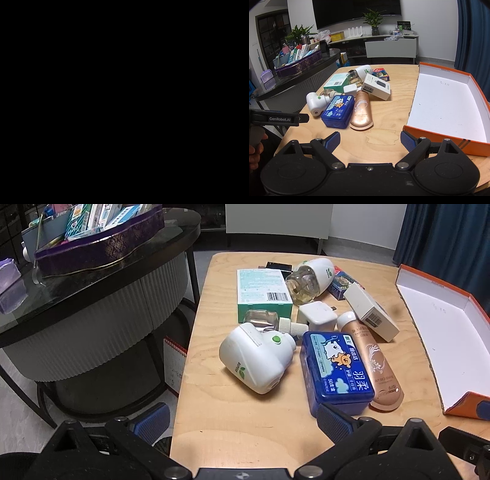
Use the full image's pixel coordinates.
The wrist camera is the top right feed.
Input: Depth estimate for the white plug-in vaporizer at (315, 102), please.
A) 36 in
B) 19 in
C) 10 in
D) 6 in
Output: C) 10 in
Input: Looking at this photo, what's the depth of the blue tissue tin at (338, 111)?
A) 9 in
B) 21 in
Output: A) 9 in
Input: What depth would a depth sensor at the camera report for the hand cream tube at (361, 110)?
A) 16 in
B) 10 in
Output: B) 10 in
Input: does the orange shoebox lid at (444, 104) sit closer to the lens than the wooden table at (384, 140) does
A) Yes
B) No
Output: B) No
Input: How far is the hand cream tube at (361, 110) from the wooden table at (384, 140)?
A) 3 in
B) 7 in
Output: A) 3 in
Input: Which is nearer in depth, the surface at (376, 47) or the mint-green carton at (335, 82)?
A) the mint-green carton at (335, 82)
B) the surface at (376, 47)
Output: A) the mint-green carton at (335, 82)
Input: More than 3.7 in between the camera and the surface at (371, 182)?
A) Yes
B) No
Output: B) No
